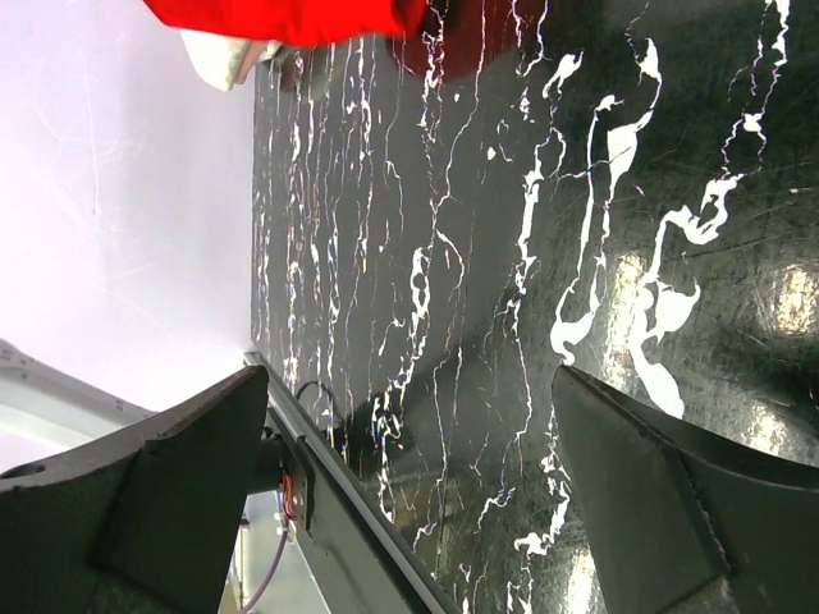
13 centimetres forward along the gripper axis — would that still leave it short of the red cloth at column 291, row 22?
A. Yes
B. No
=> A. Yes
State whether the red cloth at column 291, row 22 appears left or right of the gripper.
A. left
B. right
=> A. left
